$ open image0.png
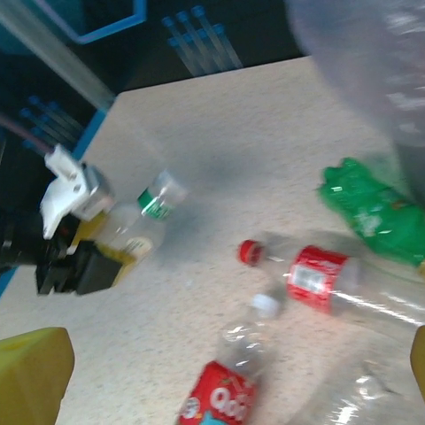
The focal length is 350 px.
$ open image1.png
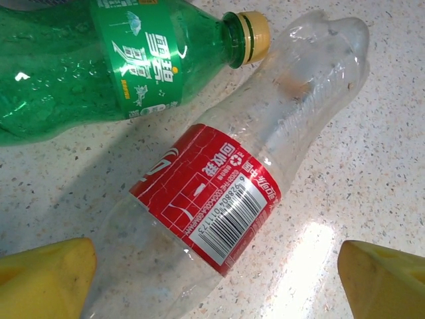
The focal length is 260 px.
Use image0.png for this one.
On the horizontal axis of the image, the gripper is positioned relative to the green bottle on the left.
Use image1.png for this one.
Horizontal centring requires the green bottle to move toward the right.
